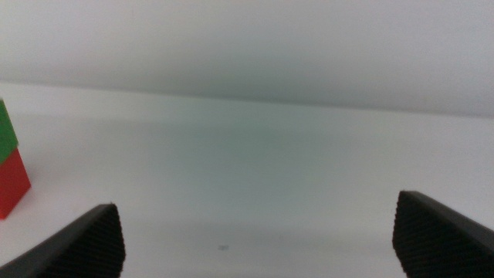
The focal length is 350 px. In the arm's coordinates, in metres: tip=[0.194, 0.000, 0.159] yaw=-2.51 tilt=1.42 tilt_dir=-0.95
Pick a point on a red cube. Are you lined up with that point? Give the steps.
Red cube: at (14, 180)
Where the gripper would land if lowered straight down: below the image
Error right in the image ≈ -0.229 m
Error up in the image ≈ 0.198 m
Image right, in the arm's axes = (cos(yaw), sin(yaw)) = (cos(-2.51), sin(-2.51)) = (-0.807, -0.590)
Image up, in the arm's axes = (-sin(yaw), cos(yaw)) = (0.590, -0.807)
Move = error right × image right + error up × image up = -0.229 × (-0.807, -0.590) + 0.198 × (0.590, -0.807) = (0.302, -0.025) m
New position = tip + move = (0.194, 0.000) + (0.302, -0.025) = (0.496, -0.025) m
Distance to move = √(0.302² + (-0.025)²) = 0.303 m
Lined up (within 0.02 m)? 0.303 ≥ 0.02, so no
